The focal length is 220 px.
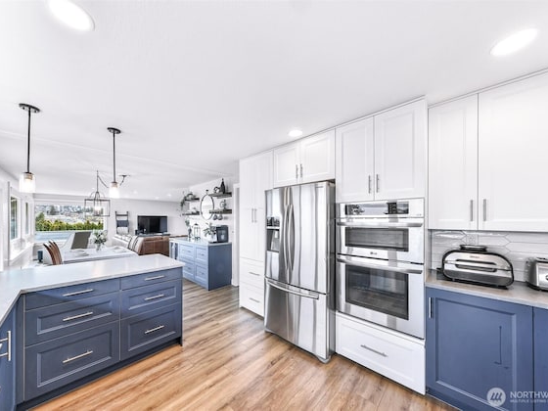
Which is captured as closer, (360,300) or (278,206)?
(360,300)

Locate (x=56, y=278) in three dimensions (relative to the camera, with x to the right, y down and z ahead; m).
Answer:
(-1.78, 0.60, 1.73)

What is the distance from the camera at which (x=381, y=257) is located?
6.42ft

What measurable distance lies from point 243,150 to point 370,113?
163 cm

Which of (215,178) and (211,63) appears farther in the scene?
(215,178)

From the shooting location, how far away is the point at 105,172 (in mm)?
4515

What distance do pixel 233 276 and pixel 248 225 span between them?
74.2 inches

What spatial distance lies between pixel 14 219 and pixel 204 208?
198 inches

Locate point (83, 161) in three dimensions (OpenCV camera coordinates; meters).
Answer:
(-3.20, -0.73, 3.58)

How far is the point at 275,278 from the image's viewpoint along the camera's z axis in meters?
2.61

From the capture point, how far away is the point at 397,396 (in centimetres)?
180

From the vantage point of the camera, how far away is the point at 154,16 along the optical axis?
1.01 metres

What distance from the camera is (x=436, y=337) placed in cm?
174

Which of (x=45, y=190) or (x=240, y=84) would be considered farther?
(x=45, y=190)

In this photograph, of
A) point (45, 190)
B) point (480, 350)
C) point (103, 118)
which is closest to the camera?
point (480, 350)

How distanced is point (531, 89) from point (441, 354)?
198 cm

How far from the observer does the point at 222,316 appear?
10.2ft

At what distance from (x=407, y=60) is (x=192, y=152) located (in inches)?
105

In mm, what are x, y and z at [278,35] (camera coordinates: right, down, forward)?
(16, -877, 1161)

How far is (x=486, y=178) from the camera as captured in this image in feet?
5.84

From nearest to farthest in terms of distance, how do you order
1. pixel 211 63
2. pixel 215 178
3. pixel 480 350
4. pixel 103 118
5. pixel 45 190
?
1. pixel 211 63
2. pixel 480 350
3. pixel 103 118
4. pixel 215 178
5. pixel 45 190

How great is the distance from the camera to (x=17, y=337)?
56.8 inches

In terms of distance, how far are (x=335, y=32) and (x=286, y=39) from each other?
0.25 metres
